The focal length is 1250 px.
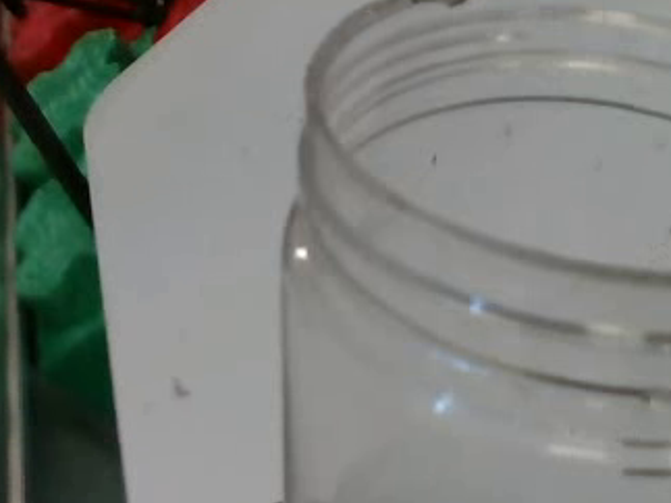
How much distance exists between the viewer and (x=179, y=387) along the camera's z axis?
57.7 cm

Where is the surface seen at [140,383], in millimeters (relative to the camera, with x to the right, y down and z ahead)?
(-94, 63, 598)

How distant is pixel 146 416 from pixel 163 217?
0.439 feet

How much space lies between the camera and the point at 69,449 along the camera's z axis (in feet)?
2.843

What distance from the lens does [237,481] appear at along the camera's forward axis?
1.696ft

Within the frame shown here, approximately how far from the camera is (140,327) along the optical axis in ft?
2.051

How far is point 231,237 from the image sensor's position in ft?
2.037

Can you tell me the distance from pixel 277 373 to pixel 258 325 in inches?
1.44

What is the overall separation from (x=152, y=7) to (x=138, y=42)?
0.263 feet

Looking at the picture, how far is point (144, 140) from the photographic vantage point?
0.731 meters

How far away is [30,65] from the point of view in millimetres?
1041

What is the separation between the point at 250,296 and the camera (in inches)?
23.00

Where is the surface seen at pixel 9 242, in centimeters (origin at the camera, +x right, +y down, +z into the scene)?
(-23.3, -0.7, 88.9)

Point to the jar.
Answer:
(591,366)
